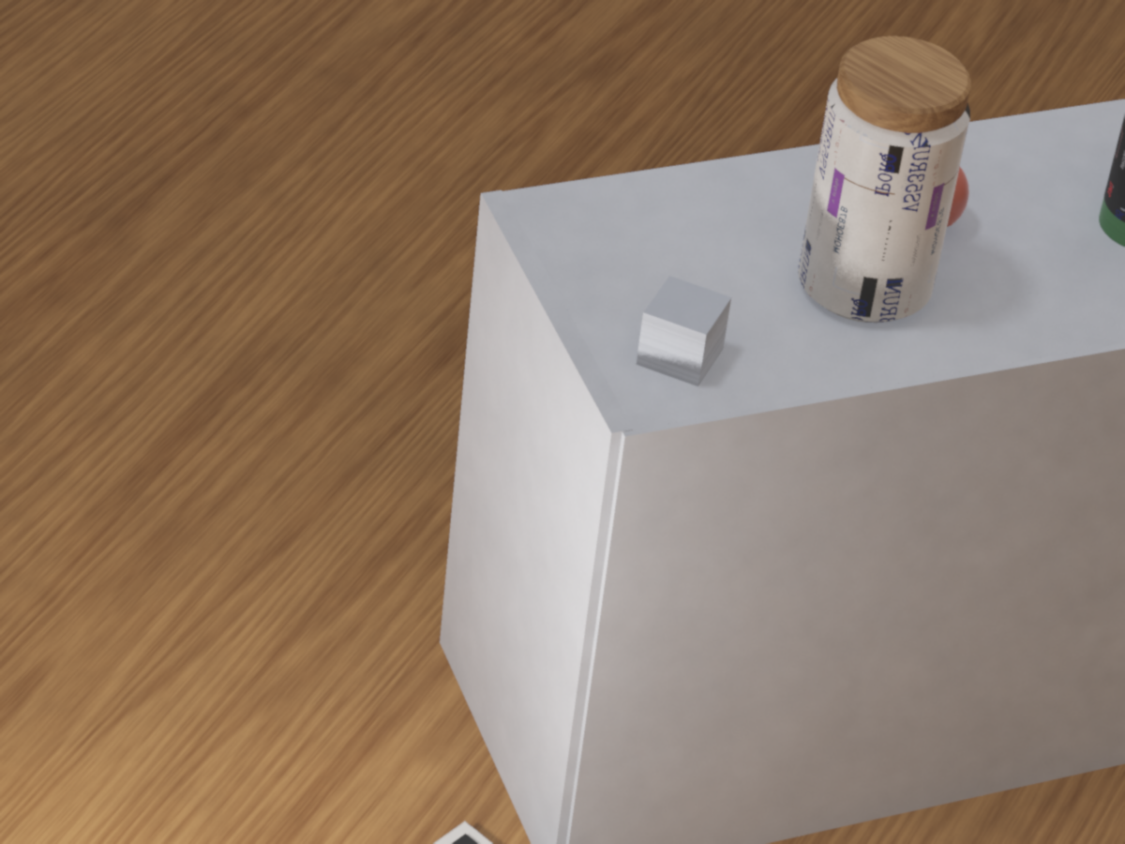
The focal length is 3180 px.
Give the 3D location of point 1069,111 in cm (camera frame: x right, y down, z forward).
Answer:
(28.9, -17.7, 181.3)

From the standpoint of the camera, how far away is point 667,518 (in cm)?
161.8

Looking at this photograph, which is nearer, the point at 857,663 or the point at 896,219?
the point at 896,219

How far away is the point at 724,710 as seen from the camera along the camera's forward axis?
5.699 feet

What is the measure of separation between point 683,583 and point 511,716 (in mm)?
200

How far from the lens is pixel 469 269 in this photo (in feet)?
7.23

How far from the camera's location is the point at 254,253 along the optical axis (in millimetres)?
2196

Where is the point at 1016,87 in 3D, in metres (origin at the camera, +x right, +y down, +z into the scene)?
(0.348, -0.256, 2.431)

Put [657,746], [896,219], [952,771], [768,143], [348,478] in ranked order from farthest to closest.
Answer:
1. [768,143]
2. [348,478]
3. [952,771]
4. [657,746]
5. [896,219]

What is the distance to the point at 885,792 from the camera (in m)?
1.84

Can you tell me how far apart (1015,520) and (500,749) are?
338mm

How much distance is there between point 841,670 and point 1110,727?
215mm

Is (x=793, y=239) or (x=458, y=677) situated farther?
(x=458, y=677)

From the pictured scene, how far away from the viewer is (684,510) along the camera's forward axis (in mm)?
1619

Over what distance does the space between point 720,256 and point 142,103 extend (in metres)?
0.76

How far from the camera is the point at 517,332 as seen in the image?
1684mm

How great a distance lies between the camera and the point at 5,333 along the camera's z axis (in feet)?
6.92

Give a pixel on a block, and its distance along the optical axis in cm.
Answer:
(683, 330), 158.3 cm
